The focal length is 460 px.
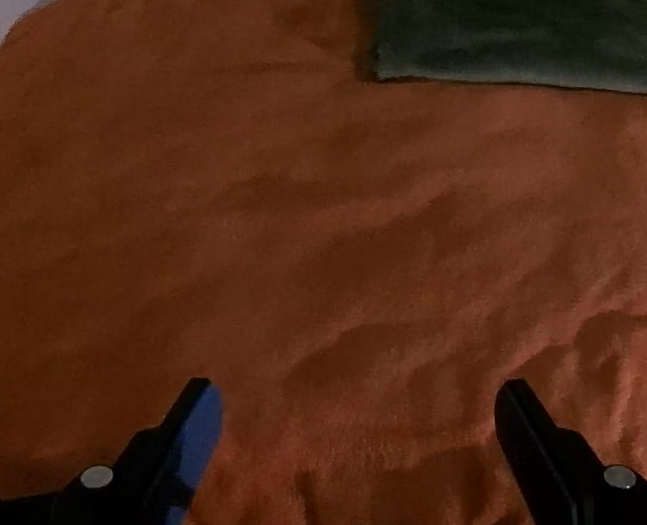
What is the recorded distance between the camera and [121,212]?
17.72 inches

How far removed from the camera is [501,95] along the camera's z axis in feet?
1.623

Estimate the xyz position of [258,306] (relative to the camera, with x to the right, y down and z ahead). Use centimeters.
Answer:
(-5.4, 3.6, 37.3)

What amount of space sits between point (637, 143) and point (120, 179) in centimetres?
60.3

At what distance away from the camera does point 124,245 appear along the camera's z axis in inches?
16.70

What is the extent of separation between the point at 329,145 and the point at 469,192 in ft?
0.506

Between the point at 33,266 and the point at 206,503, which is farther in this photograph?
the point at 33,266

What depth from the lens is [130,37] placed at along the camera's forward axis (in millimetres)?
671

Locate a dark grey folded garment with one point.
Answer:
[542, 44]

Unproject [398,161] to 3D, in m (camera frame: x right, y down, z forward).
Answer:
(0.074, -0.101, 0.449)

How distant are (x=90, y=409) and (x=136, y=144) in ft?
1.045

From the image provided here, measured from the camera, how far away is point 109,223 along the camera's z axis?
17.40 inches

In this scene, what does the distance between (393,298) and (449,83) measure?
302mm

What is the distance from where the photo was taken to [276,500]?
286mm

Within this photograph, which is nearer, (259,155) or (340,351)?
(340,351)

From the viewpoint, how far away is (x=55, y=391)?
342 mm

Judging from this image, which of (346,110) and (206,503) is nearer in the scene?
(206,503)

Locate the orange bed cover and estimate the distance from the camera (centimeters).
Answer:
(326, 241), 40.4 centimeters

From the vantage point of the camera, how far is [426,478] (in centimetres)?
28.4
